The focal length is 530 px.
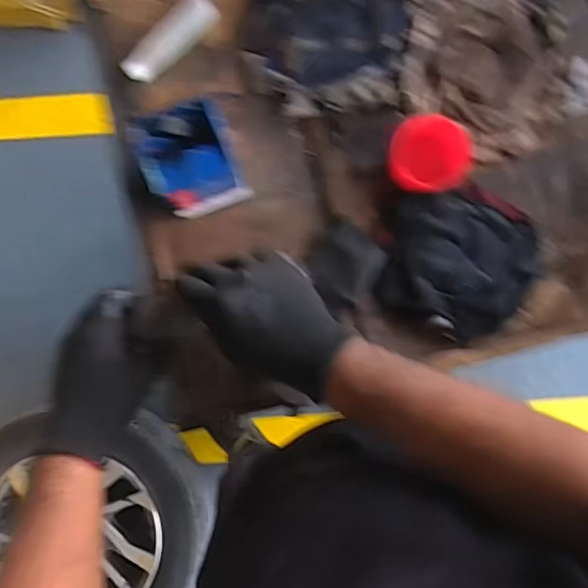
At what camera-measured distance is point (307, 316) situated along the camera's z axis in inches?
16.64

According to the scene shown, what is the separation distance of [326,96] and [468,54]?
0.504 ft

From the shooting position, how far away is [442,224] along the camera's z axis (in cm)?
53.6

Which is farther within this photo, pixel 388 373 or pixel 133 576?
pixel 133 576

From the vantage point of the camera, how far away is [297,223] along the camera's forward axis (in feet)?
1.85

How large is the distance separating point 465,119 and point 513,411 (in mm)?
343

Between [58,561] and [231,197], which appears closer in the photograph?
[58,561]

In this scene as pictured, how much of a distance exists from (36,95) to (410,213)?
1.69 m

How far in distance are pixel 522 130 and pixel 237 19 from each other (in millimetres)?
335

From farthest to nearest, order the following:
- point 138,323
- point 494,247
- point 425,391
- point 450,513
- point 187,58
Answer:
1. point 187,58
2. point 494,247
3. point 138,323
4. point 425,391
5. point 450,513

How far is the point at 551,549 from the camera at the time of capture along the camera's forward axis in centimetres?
29.7

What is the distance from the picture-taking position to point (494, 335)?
0.53m

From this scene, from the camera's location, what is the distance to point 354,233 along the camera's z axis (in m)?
0.55

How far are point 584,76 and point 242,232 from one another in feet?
1.31

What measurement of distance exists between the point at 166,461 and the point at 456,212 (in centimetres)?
89.8

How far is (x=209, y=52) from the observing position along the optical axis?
1.956ft

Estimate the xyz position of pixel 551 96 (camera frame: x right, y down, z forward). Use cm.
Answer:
(27.3, -20.9, 56.9)

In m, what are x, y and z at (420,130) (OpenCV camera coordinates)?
(0.121, -0.156, 0.511)

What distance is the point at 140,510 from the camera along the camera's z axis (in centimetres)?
118.8

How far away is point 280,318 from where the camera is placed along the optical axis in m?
0.41

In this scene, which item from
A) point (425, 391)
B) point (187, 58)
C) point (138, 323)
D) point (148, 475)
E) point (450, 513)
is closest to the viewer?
point (450, 513)

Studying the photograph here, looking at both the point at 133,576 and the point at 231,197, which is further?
the point at 133,576

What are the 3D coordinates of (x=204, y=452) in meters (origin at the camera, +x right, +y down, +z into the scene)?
(-0.219, 0.388, 1.287)
